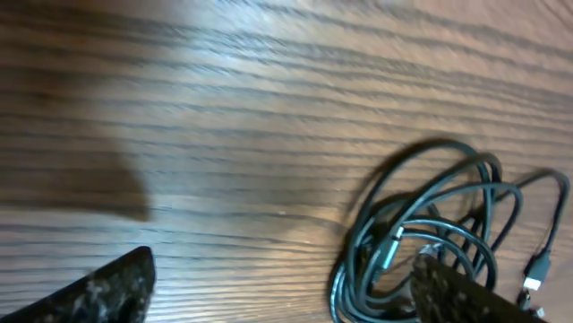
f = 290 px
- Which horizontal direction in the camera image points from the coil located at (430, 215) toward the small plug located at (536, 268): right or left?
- right
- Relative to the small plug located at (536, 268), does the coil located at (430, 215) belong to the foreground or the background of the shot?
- the foreground
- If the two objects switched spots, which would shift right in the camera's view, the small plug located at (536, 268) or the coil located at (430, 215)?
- the coil
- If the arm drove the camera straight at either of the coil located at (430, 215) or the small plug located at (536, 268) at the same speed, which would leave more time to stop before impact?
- the small plug
